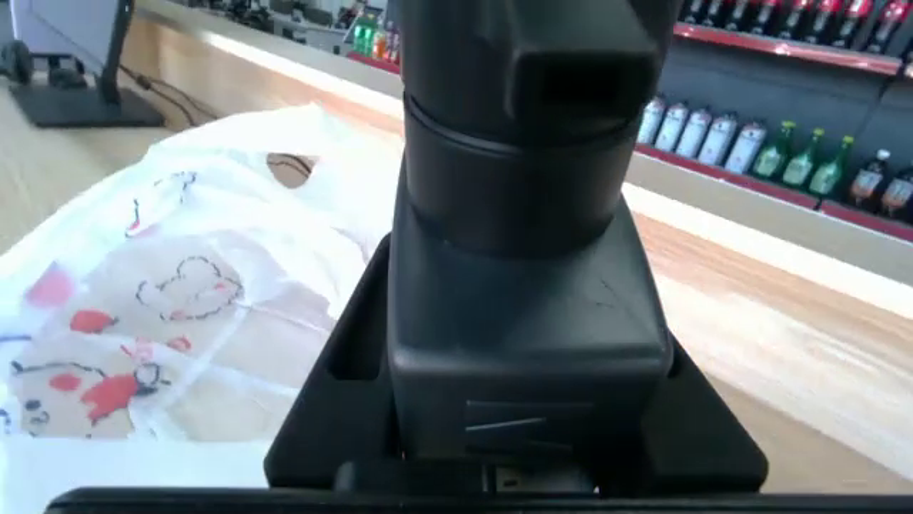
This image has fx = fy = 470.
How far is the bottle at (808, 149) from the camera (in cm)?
153.5
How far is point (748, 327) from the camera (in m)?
0.42
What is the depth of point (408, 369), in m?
0.07
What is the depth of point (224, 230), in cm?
39.7
